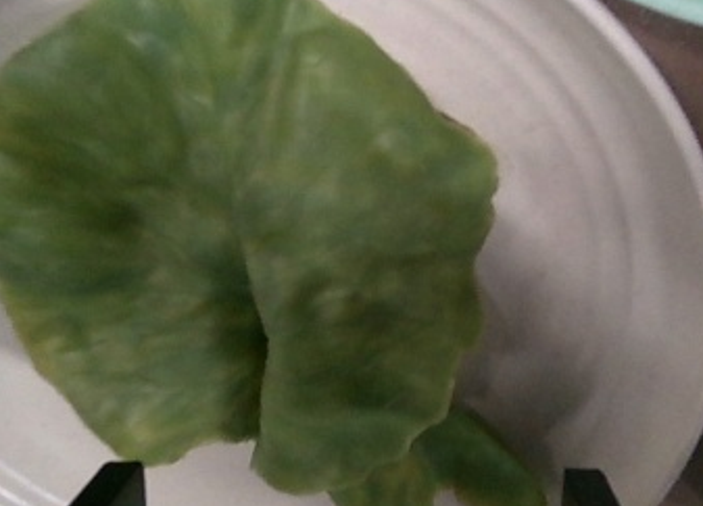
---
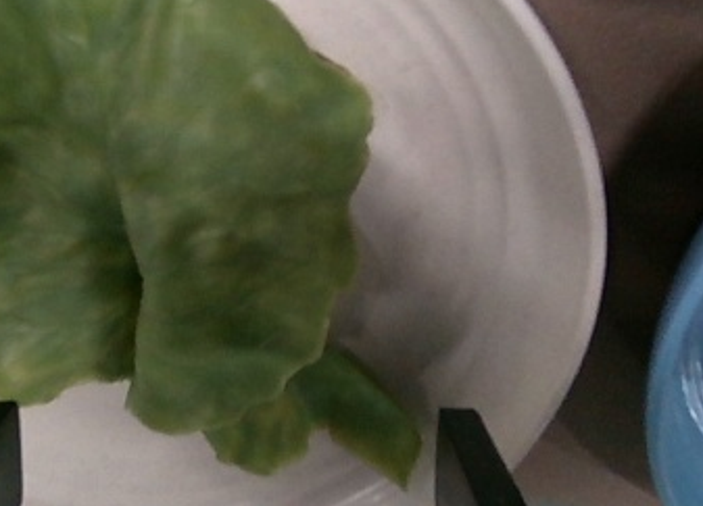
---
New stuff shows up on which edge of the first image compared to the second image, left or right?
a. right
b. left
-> b
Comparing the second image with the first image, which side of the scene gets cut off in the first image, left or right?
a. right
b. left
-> a
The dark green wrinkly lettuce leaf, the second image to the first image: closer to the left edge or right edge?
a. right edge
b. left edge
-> a
